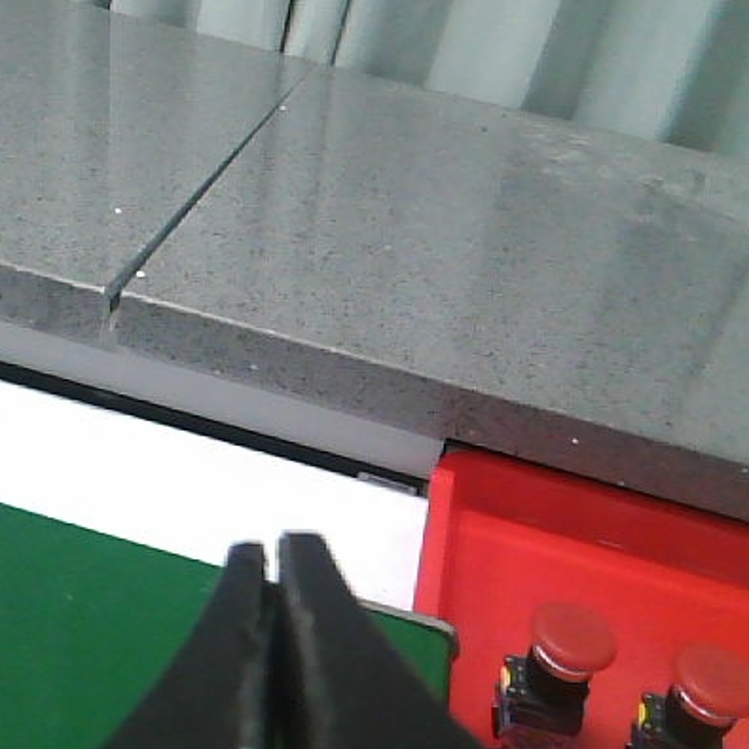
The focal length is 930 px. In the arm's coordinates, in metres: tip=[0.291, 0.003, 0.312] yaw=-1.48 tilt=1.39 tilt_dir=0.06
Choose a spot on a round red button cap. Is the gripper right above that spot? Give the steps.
Round red button cap: at (571, 634)
Going straight down, the gripper lands: below the image
Error right in the image ~ 0.159 m
Error up in the image ~ 0.212 m
Image right, in the arm's axes = (cos(yaw), sin(yaw)) = (cos(-1.48), sin(-1.48)) = (0.091, -0.996)
Image up, in the arm's axes = (-sin(yaw), cos(yaw)) = (0.996, 0.091)
Move = error right * image right + error up * image up = 0.159 * (0.091, -0.996) + 0.212 * (0.996, 0.091) = (0.226, -0.139) m
New position = tip + move = (0.291, 0.003) + (0.226, -0.139) = (0.517, -0.136) m
Distance to move = sqrt(0.226**2 + (-0.139)**2) = 0.265 m
Lined up (within 0.02 m)? 0.265 >= 0.02, so no
